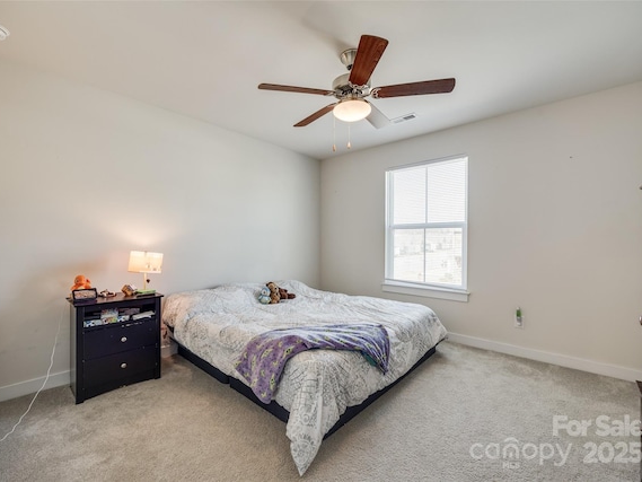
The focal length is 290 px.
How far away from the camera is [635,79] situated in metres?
2.67

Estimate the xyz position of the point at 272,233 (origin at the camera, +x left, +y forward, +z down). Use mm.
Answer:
(724, 4295, -114)

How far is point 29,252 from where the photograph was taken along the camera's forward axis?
2.29m

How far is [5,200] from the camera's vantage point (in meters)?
2.19

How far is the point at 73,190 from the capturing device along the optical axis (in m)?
2.51

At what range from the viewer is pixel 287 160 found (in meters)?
4.48

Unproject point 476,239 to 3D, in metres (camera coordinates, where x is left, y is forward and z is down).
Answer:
(-1.82, 3.55, -0.01)

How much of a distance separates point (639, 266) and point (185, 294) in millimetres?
4246

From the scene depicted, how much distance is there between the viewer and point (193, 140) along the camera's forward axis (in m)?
3.34

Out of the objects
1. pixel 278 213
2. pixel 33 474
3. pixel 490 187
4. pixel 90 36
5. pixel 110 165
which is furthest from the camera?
pixel 278 213

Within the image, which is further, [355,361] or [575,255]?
[575,255]

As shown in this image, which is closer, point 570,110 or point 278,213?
point 570,110

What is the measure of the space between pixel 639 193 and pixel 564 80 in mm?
1173

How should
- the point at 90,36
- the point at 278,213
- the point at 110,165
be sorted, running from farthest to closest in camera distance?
1. the point at 278,213
2. the point at 110,165
3. the point at 90,36

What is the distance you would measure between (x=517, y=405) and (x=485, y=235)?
1.83 m

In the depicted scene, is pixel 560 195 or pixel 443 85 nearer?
pixel 443 85

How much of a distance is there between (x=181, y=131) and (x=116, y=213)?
1.15m

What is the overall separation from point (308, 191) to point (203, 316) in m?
2.80

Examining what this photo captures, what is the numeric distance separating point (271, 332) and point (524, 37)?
274cm

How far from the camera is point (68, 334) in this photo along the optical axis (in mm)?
2473

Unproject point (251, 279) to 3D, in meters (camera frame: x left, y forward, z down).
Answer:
(0.97, 3.99, 0.53)

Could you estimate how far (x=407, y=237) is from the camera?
13.7 ft

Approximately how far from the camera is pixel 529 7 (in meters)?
1.84
